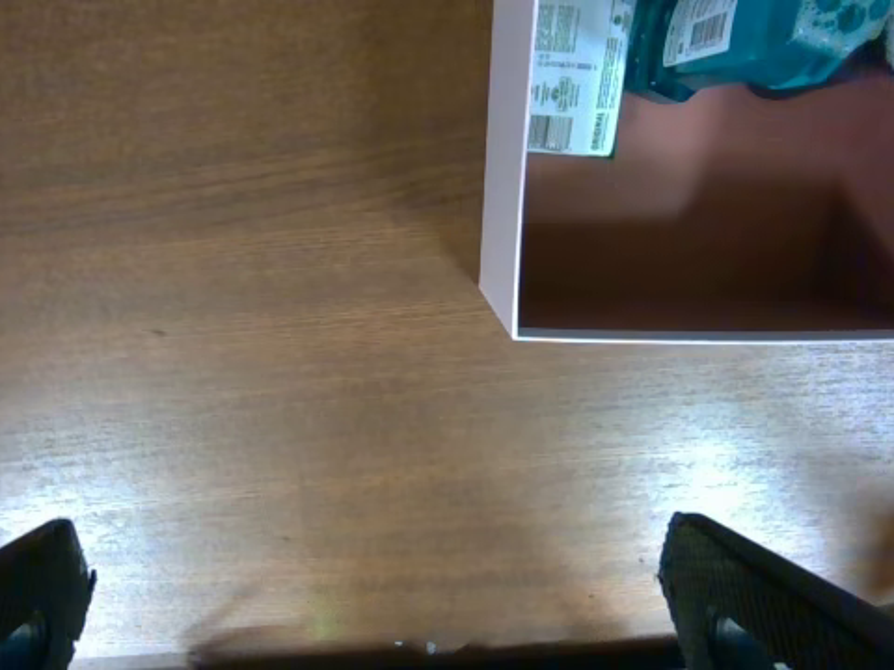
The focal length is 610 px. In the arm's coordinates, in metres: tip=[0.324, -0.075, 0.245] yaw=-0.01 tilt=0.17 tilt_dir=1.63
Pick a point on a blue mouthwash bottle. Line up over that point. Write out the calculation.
Blue mouthwash bottle: pixel (775, 45)
Going straight down, the gripper lands at: (388, 269)
Offset right in the image ≈ 0.122 m
Offset up in the image ≈ 0.096 m
Image right, in the arm's axes = (cos(yaw), sin(yaw)) = (cos(-0.01), sin(-0.01)) = (1.000, -0.010)
Image up, in the arm's axes = (-sin(yaw), cos(yaw)) = (0.010, 1.000)
Move = offset right × image right + offset up × image up = 0.122 × (1.000, -0.010) + 0.096 × (0.010, 1.000) = (0.123, 0.095) m
Goal = tip + move = (0.324, -0.075) + (0.123, 0.095) = (0.447, 0.020) m
Length of the move = √(0.123² + 0.095²) = 0.155 m
Lined up before the move (within 0.02 m)? 0.155 ≥ 0.02, so no
